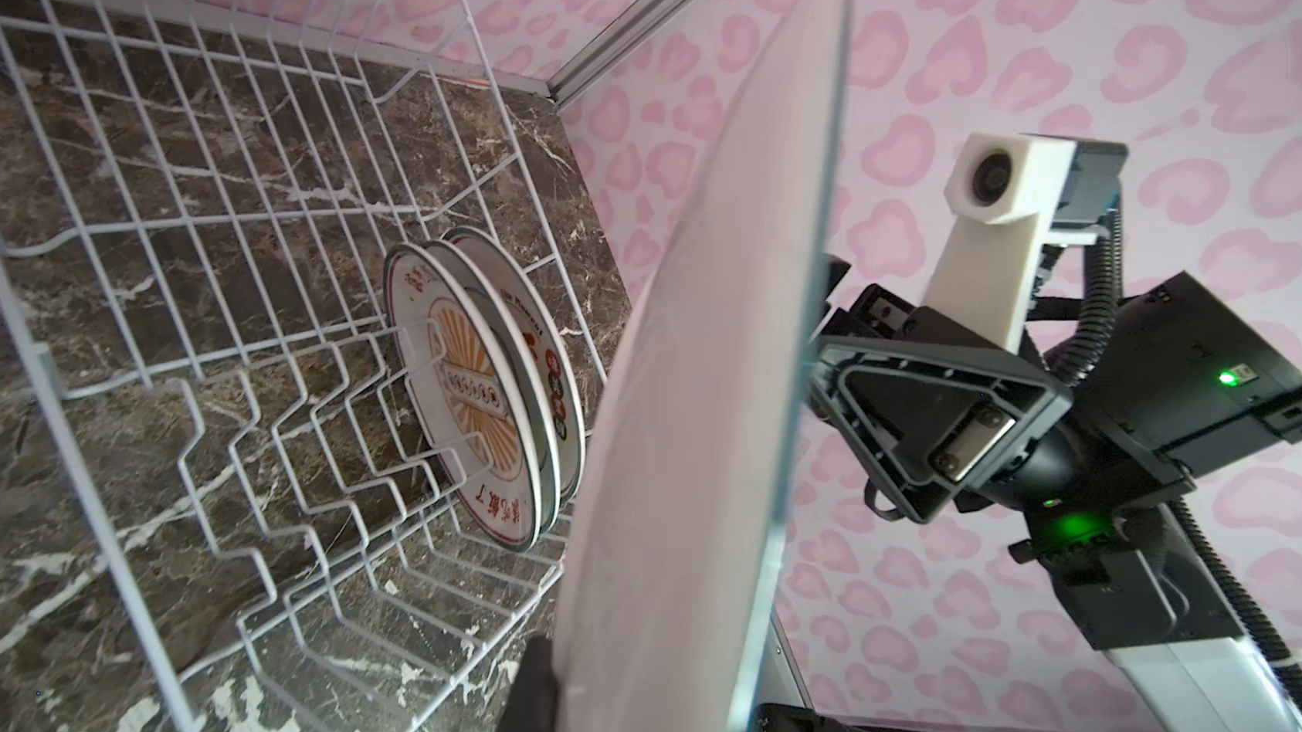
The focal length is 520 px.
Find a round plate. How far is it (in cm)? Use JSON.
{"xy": [462, 396], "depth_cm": 35.0}
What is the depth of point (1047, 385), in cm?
17.9
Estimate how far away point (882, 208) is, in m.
0.62
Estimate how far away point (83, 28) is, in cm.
32.4
